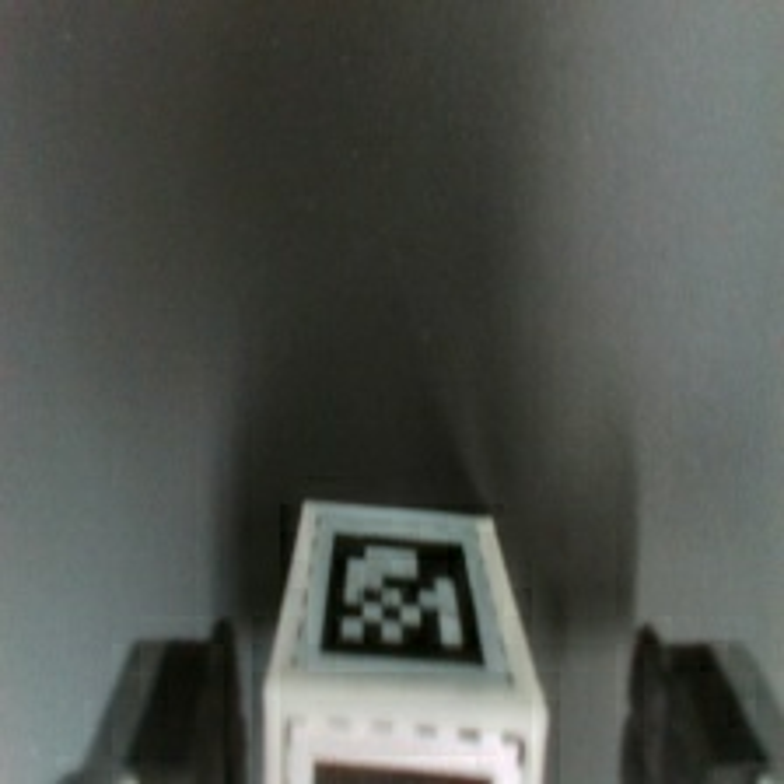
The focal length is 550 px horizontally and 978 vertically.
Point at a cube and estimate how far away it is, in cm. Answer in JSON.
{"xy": [400, 656], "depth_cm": 6.4}
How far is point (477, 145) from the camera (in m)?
0.084
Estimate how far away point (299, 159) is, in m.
0.083
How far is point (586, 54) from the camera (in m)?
0.082
